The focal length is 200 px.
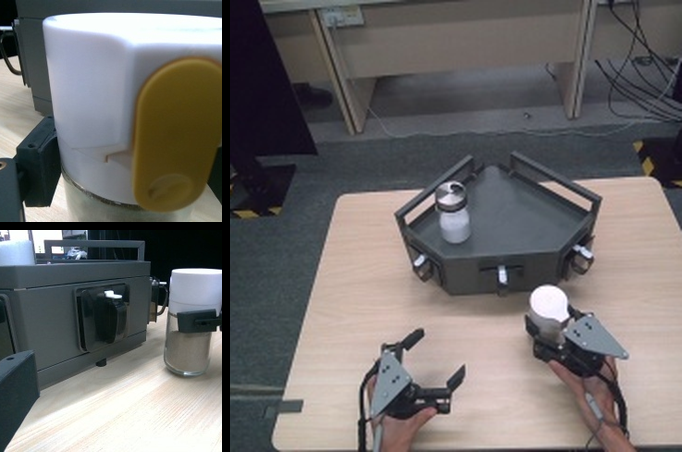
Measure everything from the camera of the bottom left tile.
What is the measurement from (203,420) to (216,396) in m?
0.048

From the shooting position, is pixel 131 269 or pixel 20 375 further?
pixel 131 269

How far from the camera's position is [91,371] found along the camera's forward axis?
279mm

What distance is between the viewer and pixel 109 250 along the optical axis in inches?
54.07

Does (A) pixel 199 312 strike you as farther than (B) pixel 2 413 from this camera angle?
Yes

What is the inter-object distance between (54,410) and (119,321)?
0.399ft

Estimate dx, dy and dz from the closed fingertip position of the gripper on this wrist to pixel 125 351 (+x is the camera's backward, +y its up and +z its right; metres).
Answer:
(-0.225, -0.010, 0.011)

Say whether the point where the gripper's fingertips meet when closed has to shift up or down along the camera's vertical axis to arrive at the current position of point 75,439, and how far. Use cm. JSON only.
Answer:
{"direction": "down", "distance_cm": 7.7}

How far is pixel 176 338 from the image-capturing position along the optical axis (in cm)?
23.8

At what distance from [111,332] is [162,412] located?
0.109 metres

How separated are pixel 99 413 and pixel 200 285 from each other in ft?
0.545

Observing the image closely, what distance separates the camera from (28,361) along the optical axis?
8.9 cm

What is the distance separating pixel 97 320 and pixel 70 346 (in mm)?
46

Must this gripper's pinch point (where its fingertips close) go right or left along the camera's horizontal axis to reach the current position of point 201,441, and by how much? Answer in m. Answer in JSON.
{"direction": "right", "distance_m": 0.064}

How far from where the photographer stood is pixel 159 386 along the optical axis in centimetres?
24.3

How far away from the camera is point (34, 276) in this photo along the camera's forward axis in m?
0.191

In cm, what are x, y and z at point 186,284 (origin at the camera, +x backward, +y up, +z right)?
(-20.8, 5.9, 7.9)

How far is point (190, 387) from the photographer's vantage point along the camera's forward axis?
0.240m

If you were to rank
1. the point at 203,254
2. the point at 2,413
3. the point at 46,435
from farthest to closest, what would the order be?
the point at 203,254
the point at 46,435
the point at 2,413

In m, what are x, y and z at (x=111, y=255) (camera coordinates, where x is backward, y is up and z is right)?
(-1.392, 0.593, 0.004)

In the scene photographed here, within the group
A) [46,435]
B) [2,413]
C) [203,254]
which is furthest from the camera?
[203,254]

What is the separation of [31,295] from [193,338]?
0.179 m

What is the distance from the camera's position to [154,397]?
0.224m

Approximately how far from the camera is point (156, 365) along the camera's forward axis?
0.966 ft

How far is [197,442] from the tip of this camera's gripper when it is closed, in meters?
0.112

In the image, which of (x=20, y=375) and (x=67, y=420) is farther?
(x=67, y=420)

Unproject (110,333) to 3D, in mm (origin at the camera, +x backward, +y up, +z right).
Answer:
(-252, 10, 0)
